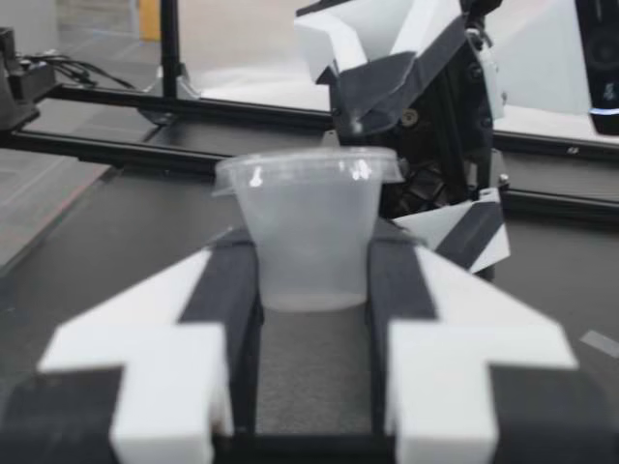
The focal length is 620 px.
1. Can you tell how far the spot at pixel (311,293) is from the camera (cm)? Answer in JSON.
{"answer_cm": 10.5}
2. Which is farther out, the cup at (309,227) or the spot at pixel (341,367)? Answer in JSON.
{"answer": "spot at pixel (341,367)"}
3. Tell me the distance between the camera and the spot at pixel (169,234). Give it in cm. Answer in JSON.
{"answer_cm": 55.7}
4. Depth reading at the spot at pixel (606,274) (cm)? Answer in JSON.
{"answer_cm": 54.4}
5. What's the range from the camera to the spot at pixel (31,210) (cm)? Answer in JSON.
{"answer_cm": 202.2}
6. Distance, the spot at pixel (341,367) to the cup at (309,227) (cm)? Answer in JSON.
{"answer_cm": 32.8}
